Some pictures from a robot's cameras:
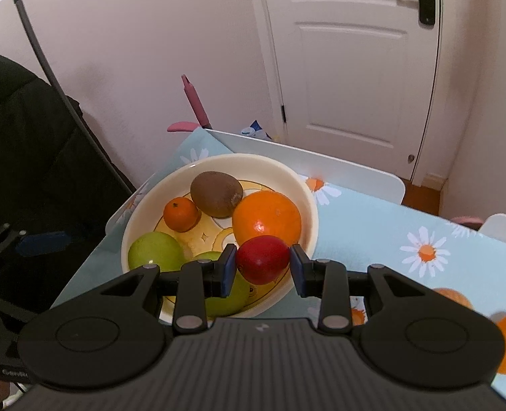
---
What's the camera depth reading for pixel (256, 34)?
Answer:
987 millimetres.
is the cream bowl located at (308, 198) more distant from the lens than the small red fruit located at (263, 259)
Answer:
Yes.
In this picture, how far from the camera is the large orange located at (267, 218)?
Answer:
203 millimetres.
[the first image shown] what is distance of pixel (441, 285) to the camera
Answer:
173 millimetres.
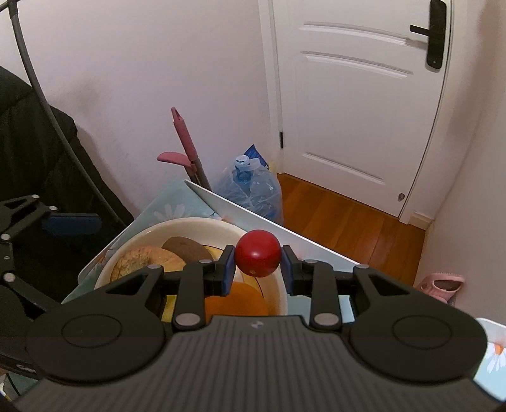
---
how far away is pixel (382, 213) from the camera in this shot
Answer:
1204 millimetres.
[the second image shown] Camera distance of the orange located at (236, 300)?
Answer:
170 millimetres.
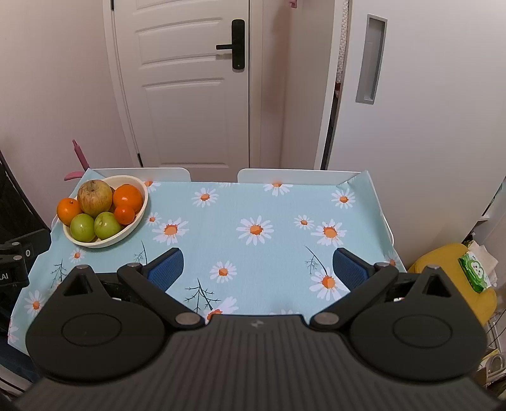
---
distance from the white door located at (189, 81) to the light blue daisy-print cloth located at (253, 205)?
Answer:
1009 millimetres.
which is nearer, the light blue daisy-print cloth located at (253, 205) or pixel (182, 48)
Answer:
The light blue daisy-print cloth located at (253, 205).
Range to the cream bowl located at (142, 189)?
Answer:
440 millimetres.
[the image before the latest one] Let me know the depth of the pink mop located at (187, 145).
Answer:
433 millimetres.
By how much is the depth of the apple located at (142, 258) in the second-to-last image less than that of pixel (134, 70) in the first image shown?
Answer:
458 millimetres.
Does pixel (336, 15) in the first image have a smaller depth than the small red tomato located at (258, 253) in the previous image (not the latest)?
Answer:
No.
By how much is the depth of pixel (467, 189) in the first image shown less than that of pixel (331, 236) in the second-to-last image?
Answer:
497 millimetres.
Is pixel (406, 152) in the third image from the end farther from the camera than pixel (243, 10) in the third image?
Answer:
Yes.
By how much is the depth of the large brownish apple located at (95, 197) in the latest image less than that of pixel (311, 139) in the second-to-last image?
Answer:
850 millimetres.
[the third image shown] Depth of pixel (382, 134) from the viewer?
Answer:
494 millimetres.
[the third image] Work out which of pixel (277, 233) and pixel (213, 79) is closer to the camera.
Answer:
Pixel (277, 233).
